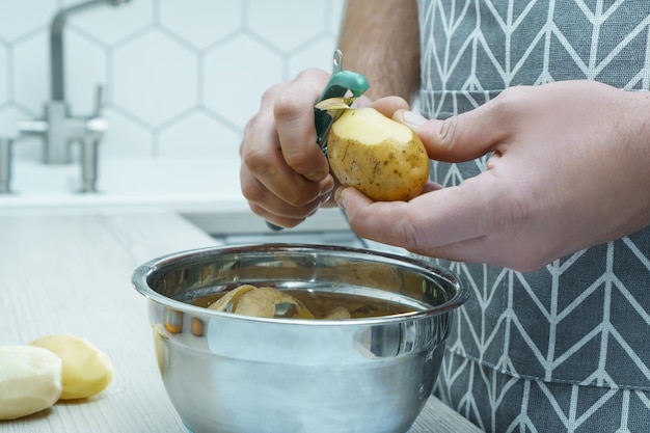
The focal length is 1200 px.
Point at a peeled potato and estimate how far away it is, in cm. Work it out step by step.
Location: (377, 156)
Edge pixels: (331, 126), (424, 187)
Apparent size = √((424 - 331)² + (187 - 126)²) = 111 px
Real size ≈ 8.6 cm
Distance from the camera = focal length × real size / apparent size = 1200 × 8.6 / 111 = 93.0 cm
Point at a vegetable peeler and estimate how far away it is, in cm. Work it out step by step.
Location: (339, 91)
Edge pixels: (276, 231), (349, 71)
Apparent size = √((349 - 276)² + (231 - 71)²) = 176 px
Real size ≈ 14.1 cm
Distance from the camera = focal length × real size / apparent size = 1200 × 14.1 / 176 = 96.1 cm
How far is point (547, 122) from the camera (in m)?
0.881
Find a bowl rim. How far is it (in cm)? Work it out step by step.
Location: (202, 312)
Edge pixels: (131, 277), (467, 290)
Apparent size = √((467 - 131)² + (290 - 277)²) = 336 px
Real size ≈ 25.3 cm
Distance from the camera = focal length × real size / apparent size = 1200 × 25.3 / 336 = 90.4 cm
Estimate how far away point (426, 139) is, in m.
0.940
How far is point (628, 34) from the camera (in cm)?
99.7
